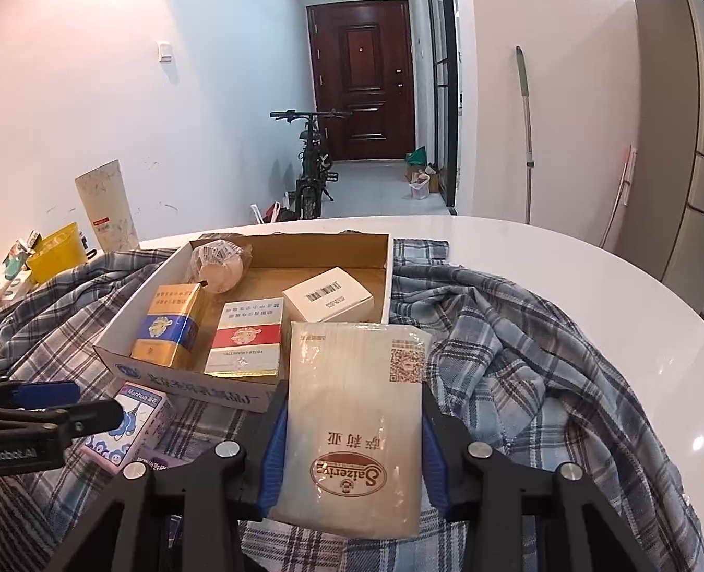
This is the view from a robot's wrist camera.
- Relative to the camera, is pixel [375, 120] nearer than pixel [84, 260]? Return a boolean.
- False
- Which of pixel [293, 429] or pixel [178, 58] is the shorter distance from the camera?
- Pixel [293, 429].
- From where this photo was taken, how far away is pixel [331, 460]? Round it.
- 9 cm.
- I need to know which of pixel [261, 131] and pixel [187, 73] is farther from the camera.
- Pixel [261, 131].
